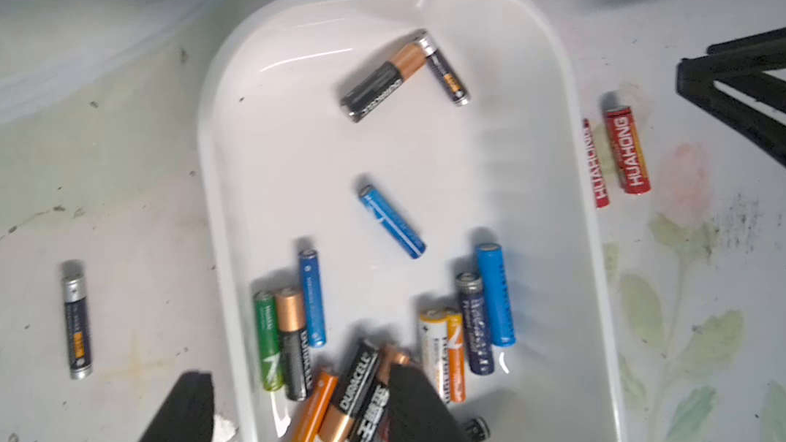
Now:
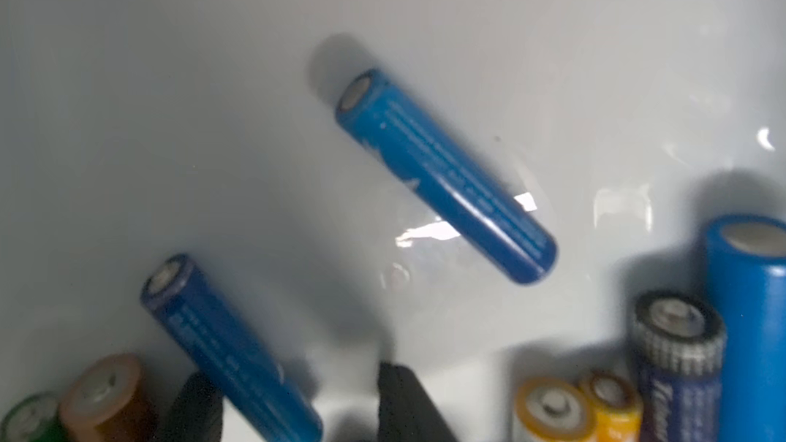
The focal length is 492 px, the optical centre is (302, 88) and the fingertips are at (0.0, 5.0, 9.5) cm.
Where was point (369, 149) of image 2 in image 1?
[367, 209]
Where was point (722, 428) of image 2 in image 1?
[487, 318]
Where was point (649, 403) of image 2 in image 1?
[463, 312]
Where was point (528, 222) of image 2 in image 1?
[415, 236]
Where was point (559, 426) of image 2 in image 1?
[434, 318]
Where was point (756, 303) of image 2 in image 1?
[487, 266]
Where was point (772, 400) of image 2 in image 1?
[500, 305]
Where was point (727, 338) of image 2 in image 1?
[482, 280]
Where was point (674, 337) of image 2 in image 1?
[467, 281]
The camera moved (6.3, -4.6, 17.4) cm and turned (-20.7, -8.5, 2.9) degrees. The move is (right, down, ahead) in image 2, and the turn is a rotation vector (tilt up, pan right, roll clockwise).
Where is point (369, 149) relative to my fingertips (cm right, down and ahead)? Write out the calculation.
Match in image 1: (367, 209)
Lens distortion: small, but non-square pixels can throw off triangulation
Depth ≈ 7.7 cm
Right of the camera = (x - centre x) · depth / focal length = (369 - 302) · 7.7 / 492 = 1.0 cm
Down from the camera = (y - centre y) · depth / focal length = (149 - 88) · 7.7 / 492 = 1.0 cm
Offset = (right, down, depth) - fingertips = (1.0, 1.0, 7.7) - (0.0, 5.0, 9.5) = (1.0, -4.0, -1.8) cm
Would closing now pinch that exact spot? no
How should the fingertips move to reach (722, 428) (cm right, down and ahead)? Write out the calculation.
Match in image 1: (487, 318)
Lens distortion: small
Without the rotation = (487, 318) rotated by (20.7, 8.5, -2.9) degrees = (561, 123)
Disparity in y = 123 - 428 = -305 px
Pixels from centre = 123 - 88 = 35 px
Depth = (focal length · move down - pixels from centre · move ahead) / disparity = (492 · (-4.6) - 35 · 17.4) / (-305) = (-2263.2 - 609) / (-305) = -2872.2 / (-305) = 9.4 cm
Right of the camera ≈ 8.1 cm
Down from the camera ≈ 6.1 cm
Offset = (right, down, depth) - fingertips = (8.1, 6.1, 9.4) - (0.0, 5.0, 9.5) = (8.1, 1.1, -0.1) cm
Would closing now pinch that exact spot? no
